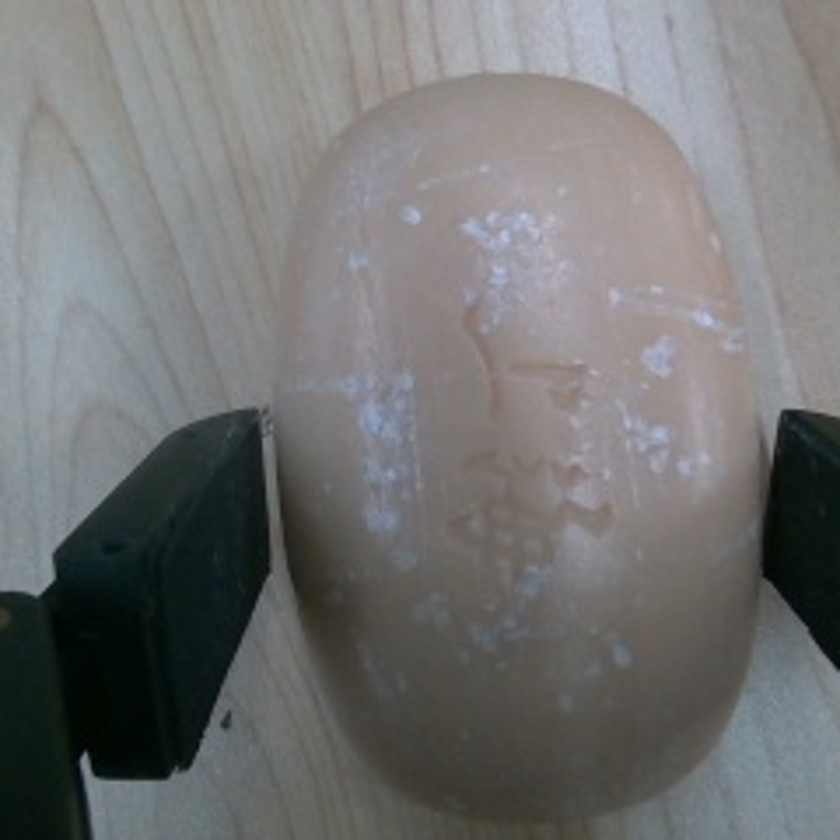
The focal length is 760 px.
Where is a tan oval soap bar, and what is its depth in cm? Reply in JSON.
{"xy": [516, 421], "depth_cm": 7.3}
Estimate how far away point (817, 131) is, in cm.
11.0
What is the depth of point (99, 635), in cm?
6.4
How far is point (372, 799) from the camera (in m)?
0.105
